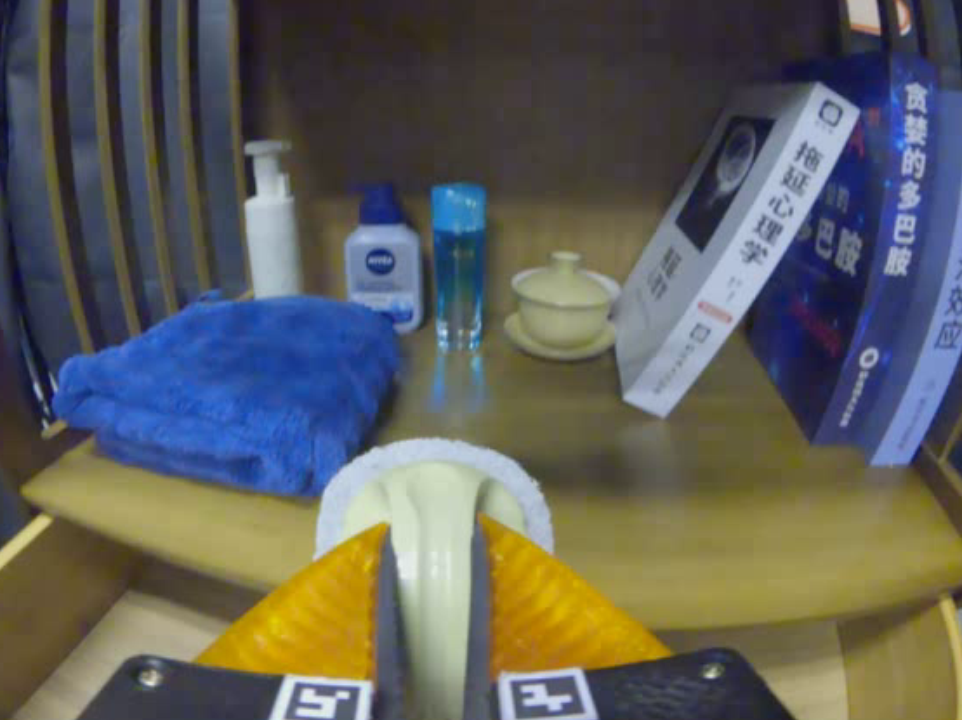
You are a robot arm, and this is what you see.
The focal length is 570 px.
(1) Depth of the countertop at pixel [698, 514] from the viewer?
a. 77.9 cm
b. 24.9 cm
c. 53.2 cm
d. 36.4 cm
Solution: b
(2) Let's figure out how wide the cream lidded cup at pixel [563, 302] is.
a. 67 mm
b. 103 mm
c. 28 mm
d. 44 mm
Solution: a
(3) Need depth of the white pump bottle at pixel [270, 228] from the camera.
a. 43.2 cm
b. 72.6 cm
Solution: a
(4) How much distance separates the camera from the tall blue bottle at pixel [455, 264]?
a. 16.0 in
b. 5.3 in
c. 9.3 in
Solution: a
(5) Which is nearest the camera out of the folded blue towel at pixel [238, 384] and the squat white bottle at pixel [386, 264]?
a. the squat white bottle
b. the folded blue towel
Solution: b
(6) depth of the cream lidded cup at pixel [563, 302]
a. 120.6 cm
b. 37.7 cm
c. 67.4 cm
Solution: b
